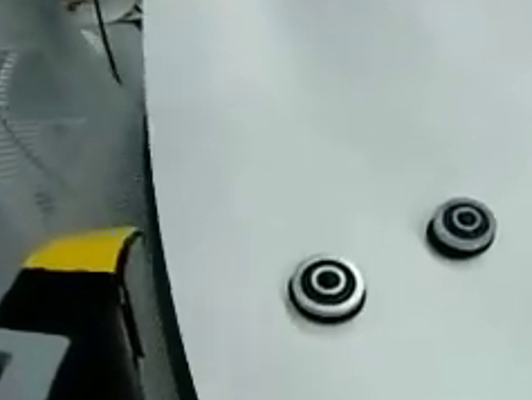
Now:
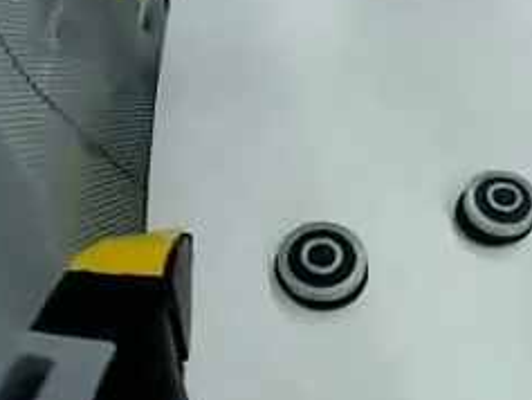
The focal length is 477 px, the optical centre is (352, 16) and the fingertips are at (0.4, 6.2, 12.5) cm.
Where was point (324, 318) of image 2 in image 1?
[334, 331]
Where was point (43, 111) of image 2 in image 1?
[40, 176]
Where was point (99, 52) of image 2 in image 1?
[88, 115]
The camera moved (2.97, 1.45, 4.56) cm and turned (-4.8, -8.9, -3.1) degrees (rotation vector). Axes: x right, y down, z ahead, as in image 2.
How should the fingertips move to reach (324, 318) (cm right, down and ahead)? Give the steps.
In image 1: (334, 331)
Lens distortion: noticeable, but triangulation still works here
Corrected for the turn = (334, 331) rotated by (4.8, 8.9, 3.1) degrees = (392, 278)
Shift in x = 392 − 324 = 68 px
Pixels from centre = 392 − 352 = 40 px
Depth = (focal length × move right − pixels from centre × move ahead) ÷ shift = (477 × 2.97 − 40 × 4.56) ÷ 68 = (1416.69 − 182.4) ÷ 68 = 1234.29 ÷ 68 = 18.2 cm
Right of the camera ≈ -1.2 cm
Down from the camera ≈ 13.4 cm
From the fingertips = (right, down, depth) − fingertips = (-1.2, 13.4, 18.2) − (0.4, 6.2, 12.5) = (-1.6, 7.2, 5.7) cm
Between the fingers? no
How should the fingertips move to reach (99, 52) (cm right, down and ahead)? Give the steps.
In image 1: (88, 115)
Lens distortion: noticeable, but triangulation still works here
Corrected for the turn = (88, 115) rotated by (4.8, 8.9, 3.1) degrees = (177, 57)
Shift in x = 177 − 99 = 78 px
Pixels from centre = 177 − 352 = -175 px
Depth = (focal length × move right − pixels from centre × move ahead) ÷ shift = (477 × 2.97 − (-175) × 4.56) ÷ 78 = (1416.69 − (-798)) ÷ 78 = 2214.69 ÷ 78 = 28.4 cm
Right of the camera ≈ -16.7 cm
Down from the camera ≈ 2.4 cm
From the fingertips = (right, down, depth) − fingertips = (-16.7, 2.4, 28.4) − (0.4, 6.2, 12.5) = (-17.1, -3.8, 15.9) cm
Between the fingers? no
